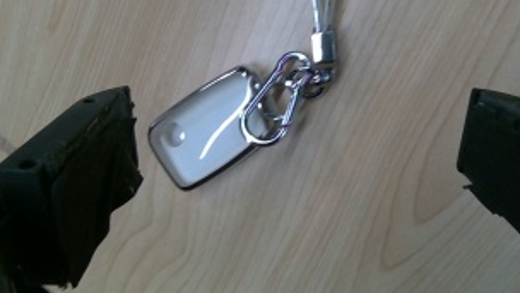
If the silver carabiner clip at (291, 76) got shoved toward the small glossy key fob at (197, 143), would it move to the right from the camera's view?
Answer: no
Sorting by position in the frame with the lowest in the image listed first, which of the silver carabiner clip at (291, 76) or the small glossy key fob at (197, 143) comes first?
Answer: the small glossy key fob
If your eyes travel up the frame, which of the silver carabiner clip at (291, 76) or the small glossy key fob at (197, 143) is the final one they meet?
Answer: the silver carabiner clip
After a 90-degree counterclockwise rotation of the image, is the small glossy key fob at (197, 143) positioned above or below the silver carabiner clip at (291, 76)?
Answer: below
